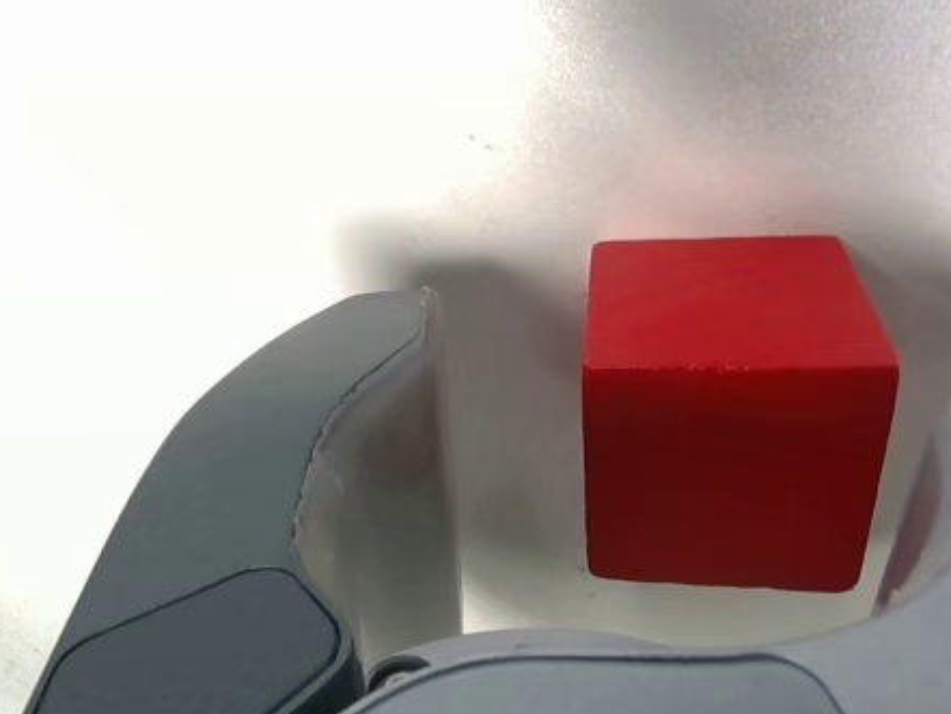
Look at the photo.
Width of the red cube at <736, 410> greater than 0.7 inches? (yes/no) Yes.
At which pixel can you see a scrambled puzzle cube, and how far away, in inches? No scrambled puzzle cube in view, so I can't say.
